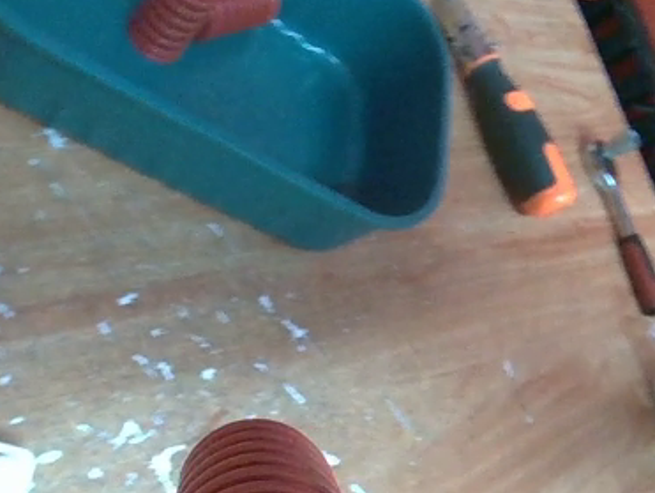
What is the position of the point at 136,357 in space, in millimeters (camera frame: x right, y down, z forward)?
(-82, 48, 287)

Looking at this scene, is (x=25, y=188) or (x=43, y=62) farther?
(x=25, y=188)

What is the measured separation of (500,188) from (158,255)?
0.281 m

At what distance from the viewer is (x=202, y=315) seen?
1.037 feet

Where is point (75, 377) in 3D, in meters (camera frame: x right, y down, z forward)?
(-0.102, 0.053, 0.268)

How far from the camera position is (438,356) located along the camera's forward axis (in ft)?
1.326

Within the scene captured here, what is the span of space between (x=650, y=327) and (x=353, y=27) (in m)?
0.331

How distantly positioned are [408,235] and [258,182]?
149 mm

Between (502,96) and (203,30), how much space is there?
232 mm

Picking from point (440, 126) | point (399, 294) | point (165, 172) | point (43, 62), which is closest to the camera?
point (43, 62)

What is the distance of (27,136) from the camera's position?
0.968 ft

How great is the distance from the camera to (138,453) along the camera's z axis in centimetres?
27.2

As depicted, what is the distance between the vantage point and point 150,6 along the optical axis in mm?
329

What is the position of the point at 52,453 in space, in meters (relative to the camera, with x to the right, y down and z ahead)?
(-0.106, 0.079, 0.250)

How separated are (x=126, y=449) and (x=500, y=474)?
9.06 inches

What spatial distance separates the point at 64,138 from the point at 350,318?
17.0cm

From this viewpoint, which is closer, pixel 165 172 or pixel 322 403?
pixel 165 172

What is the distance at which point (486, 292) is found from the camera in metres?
0.453

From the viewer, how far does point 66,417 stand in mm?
259

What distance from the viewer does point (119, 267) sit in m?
0.299

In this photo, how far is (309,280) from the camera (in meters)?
0.365

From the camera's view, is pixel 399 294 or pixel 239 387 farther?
pixel 399 294

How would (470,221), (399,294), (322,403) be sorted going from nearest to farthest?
(322,403) < (399,294) < (470,221)
